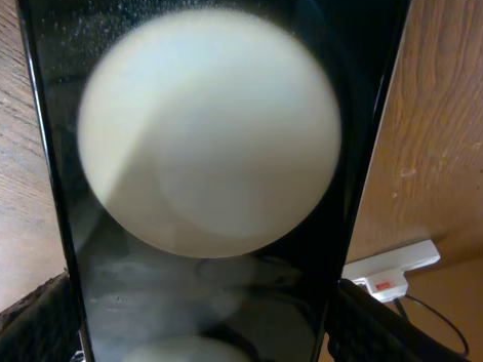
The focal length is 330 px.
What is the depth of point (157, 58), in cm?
6.4
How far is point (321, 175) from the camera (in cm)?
7.5
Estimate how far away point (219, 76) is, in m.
0.065
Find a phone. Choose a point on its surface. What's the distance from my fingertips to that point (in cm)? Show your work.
Where the fingertips would meet: pixel (206, 295), depth: about 9.5 cm
Phone: pixel (231, 307), depth: about 9.3 cm
Forward = object depth - fingertip depth = 9.3 - 9.5 = -0.2 cm
Right of the fingertips: about 0.7 cm
Down from the fingertips: about 0.2 cm
Distance = sqrt(forward^2 + right^2 + down^2) = sqrt((-0.2)^2 + 0.7^2 + 0.2^2) = 0.8 cm
